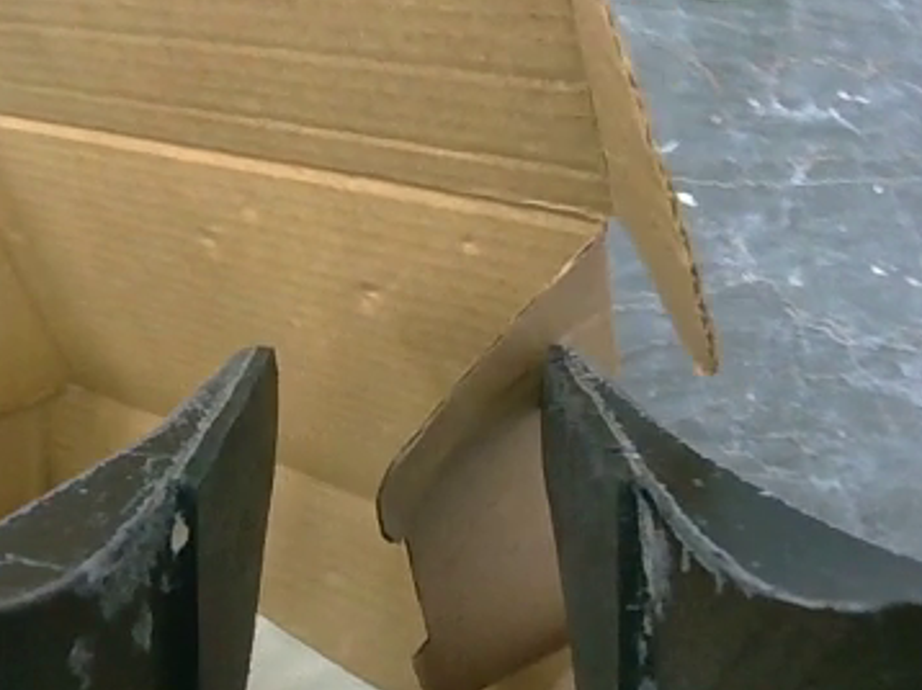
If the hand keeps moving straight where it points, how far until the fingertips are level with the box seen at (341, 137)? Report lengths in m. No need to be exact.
0.04 m

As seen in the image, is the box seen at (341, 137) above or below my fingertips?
above

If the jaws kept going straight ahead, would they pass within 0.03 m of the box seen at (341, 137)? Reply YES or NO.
YES

